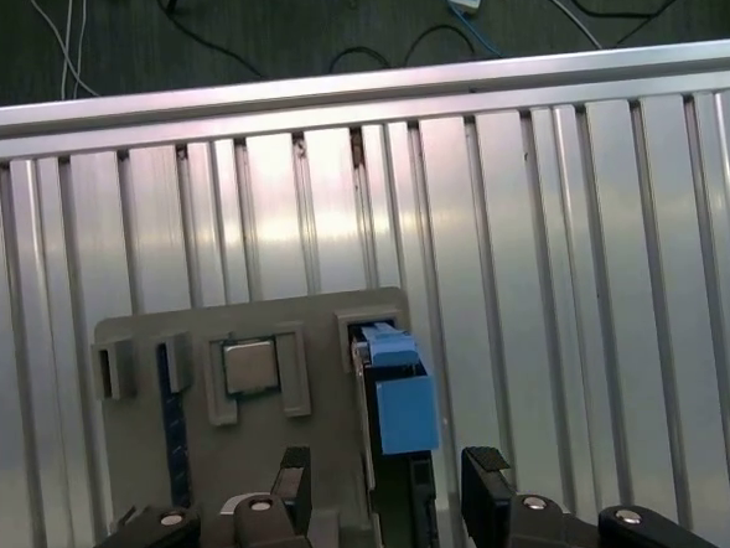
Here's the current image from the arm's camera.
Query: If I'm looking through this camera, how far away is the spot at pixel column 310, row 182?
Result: It's 13.3 in away.
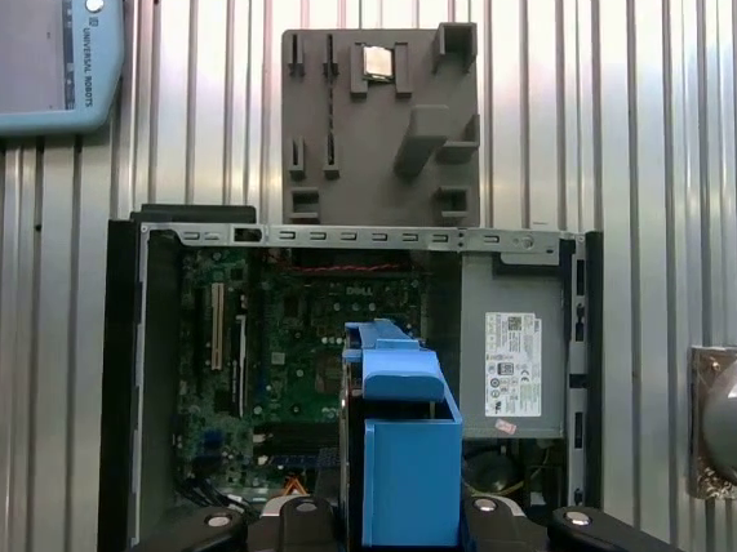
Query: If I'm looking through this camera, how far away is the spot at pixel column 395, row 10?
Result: It's 21.9 in away.
